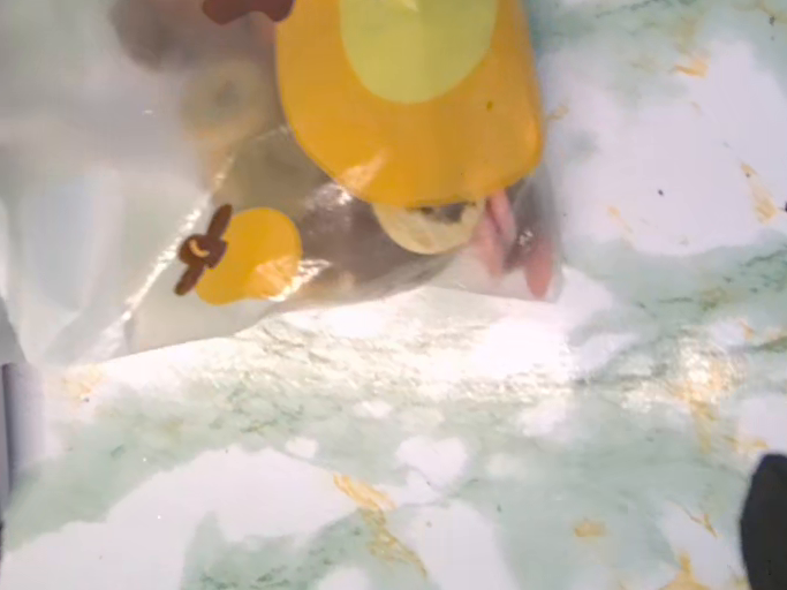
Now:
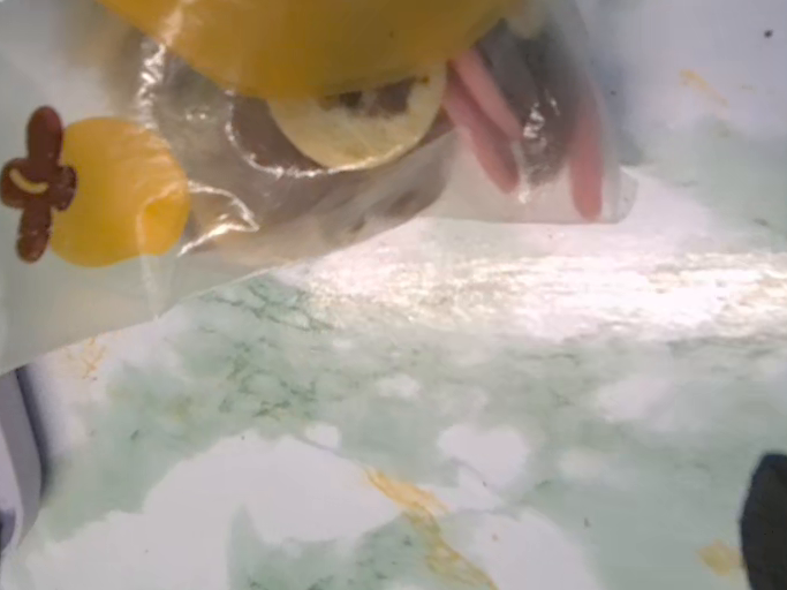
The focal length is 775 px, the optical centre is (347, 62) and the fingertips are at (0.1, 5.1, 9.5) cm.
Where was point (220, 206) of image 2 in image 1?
[329, 271]
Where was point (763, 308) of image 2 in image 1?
[634, 359]
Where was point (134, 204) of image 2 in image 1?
[258, 266]
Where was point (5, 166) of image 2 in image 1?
[188, 237]
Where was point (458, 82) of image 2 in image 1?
[490, 207]
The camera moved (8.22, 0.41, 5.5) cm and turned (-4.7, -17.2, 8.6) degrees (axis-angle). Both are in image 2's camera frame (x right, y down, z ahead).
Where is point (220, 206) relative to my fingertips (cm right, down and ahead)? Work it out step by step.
In image 1: (329, 271)
Lens distortion: small
Without the rotation = (329, 271) rotated by (4.7, 17.2, -8.6) degrees = (593, 194)
Parallax in x = 593 − 220 = 373 px
Pixels from centre = 593 − 347 = 246 px
Depth = (focal length × move right − pixels from centre × move ahead) ÷ parallax = (775 × 8.22 − 246 × 5.5) ÷ 373 = (6370.5 − 1353) ÷ 373 = 5017.5 ÷ 373 = 13.5 cm
Right of the camera ≈ -2.2 cm
Down from the camera ≈ 2.3 cm
Offset = (right, down, depth) − fingertips = (-2.2, 2.3, 13.5) − (0.1, 5.1, 9.5) = (-2.3, -2.8, 4.0) cm
If I closed now, would that point be between the fingertips? no
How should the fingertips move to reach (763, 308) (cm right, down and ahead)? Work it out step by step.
In image 1: (634, 359)
Lens distortion: small
Without the rotation = (634, 359) rotated by (4.7, 17.2, -8.6) degrees = (975, 264)
Parallax in x = 975 − 763 = 212 px
Pixels from centre = 975 − 347 = 628 px
Depth = (focal length × move right − pixels from centre × move ahead) ÷ parallax = (775 × 8.22 − 628 × 5.5) ÷ 212 = (6370.5 − 3454) ÷ 212 = 2916.5 ÷ 212 = 13.8 cm
Right of the camera ≈ 7.4 cm
Down from the camera ≈ 4.1 cm
Offset = (right, down, depth) − fingertips = (7.4, 4.1, 13.8) − (0.1, 5.1, 9.5) = (7.3, -1.0, 4.3) cm
If I closed now, would that point be between the fingertips? no
